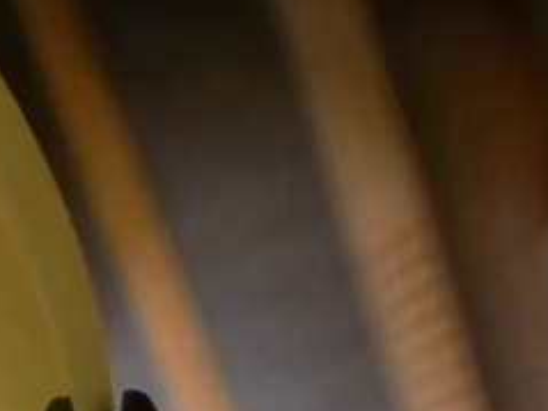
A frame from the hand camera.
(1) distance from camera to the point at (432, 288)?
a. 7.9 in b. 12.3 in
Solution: a
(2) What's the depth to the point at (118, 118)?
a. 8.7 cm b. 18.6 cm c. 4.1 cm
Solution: b
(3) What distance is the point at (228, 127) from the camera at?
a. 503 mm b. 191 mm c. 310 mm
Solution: b
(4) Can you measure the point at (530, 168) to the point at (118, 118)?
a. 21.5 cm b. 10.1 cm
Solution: b
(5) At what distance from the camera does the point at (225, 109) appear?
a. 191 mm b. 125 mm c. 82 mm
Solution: a
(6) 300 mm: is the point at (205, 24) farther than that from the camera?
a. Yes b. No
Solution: b
